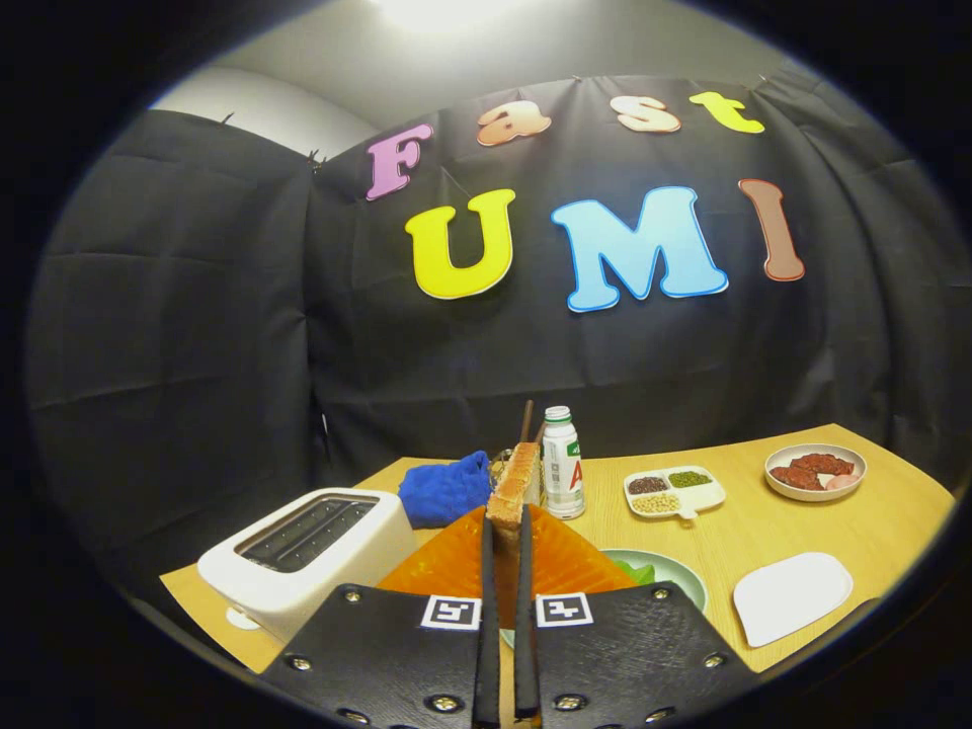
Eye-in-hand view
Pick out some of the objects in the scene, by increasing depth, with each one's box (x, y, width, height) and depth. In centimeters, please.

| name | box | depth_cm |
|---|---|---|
| white toaster | [197, 488, 219, 156] | 14.4 |
| pale green plate | [500, 549, 209, 99] | 27.3 |
| white divided plate | [623, 466, 103, 53] | 43.3 |
| white bottle | [542, 406, 43, 113] | 46.6 |
| blue cloth | [399, 451, 92, 78] | 49.4 |

